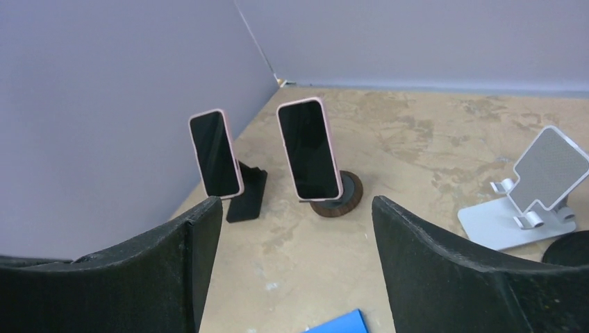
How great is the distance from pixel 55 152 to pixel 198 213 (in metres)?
0.542

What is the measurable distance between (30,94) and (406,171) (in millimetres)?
609

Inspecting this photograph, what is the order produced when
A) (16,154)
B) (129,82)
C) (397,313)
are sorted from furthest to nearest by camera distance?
1. (129,82)
2. (16,154)
3. (397,313)

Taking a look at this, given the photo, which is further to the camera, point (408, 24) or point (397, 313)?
point (408, 24)

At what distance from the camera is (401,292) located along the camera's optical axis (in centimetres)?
10.9

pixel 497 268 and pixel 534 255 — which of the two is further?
pixel 534 255

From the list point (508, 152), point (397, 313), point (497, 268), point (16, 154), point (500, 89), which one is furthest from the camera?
point (500, 89)

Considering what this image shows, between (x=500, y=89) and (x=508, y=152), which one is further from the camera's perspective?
(x=500, y=89)

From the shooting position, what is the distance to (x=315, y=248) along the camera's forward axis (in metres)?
0.466

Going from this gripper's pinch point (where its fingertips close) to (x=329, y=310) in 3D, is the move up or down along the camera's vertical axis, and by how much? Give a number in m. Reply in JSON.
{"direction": "down", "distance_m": 0.169}

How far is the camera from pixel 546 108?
457 mm

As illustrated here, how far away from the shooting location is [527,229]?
0.355 meters

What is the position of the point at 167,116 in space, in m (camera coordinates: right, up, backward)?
(-0.284, 0.118, -0.641)

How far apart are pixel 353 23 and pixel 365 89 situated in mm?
151

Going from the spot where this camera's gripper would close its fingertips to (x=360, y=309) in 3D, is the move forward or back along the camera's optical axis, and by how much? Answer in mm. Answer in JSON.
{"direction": "forward", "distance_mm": 232}

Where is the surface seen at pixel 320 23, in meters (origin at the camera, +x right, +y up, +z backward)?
(0.043, 0.311, -0.632)

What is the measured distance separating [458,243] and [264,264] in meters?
0.429

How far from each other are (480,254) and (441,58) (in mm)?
563

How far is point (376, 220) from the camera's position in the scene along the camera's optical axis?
14.4 cm

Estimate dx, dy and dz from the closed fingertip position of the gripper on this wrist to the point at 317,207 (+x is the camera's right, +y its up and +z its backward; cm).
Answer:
(3.1, -4.5, -35.3)

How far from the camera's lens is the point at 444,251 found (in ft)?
0.265

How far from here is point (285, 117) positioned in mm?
435

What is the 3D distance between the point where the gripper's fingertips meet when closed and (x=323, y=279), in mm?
313

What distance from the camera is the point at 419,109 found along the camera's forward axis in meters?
0.565

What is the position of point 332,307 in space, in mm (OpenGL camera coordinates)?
(43, -181, -398)

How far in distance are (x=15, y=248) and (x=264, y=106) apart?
57.2 cm

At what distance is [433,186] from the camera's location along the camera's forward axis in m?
0.451
